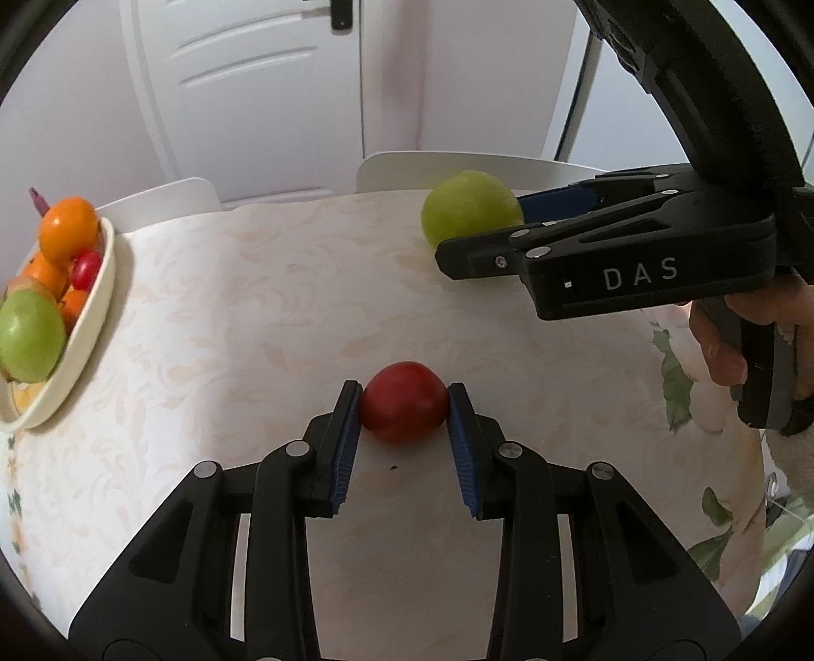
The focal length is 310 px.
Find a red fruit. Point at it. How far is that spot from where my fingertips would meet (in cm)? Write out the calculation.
Where the fingertips would meet: pixel (404, 392), depth ≈ 13.1 cm
Red fruit: pixel (405, 400), depth ≈ 10.4 cm
Forward = object depth - fingertip depth = 10.4 - 13.1 = -2.7 cm
Right of the fingertips ≈ 0.0 cm
Down from the fingertips ≈ -0.4 cm
Distance = √(forward² + right² + down²) = √((-2.7)² + 0.0² + (-0.4)²) = 2.7 cm
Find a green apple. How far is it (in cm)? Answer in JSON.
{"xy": [470, 203], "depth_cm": 14.0}
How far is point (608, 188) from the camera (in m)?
0.127
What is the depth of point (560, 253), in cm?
7.4
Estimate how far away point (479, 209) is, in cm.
14.0
